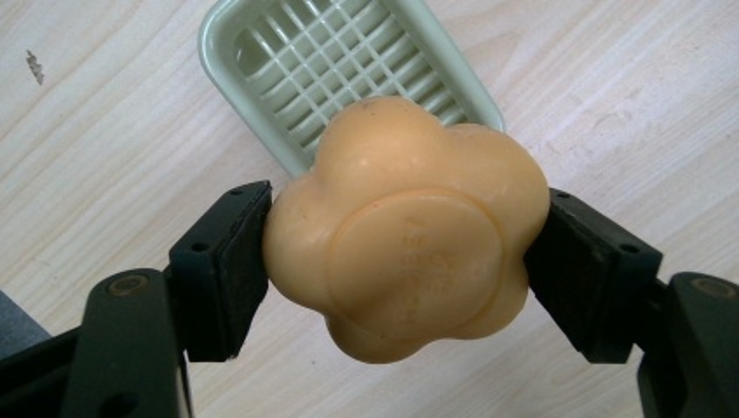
A straight line from the orange flower-shaped soap at (405, 230) to the green slatted dish at (251, 26) would be 12.9 centimetres long.
Comparing the orange flower-shaped soap at (405, 230) and the green slatted dish at (251, 26), the more distant object is the green slatted dish.
distance from point (461, 262) to point (126, 32) is roughly 19.6 centimetres
The actual distance between point (633, 218) and point (424, 242) is close to 17.3 centimetres.
In terms of distance to the camera, between point (633, 218) and point (210, 20) the larger belongs to point (633, 218).
As for point (424, 242) and point (103, 119), the farther away is point (103, 119).
Along the camera's viewing axis, point (126, 32) is 18.1 centimetres out.
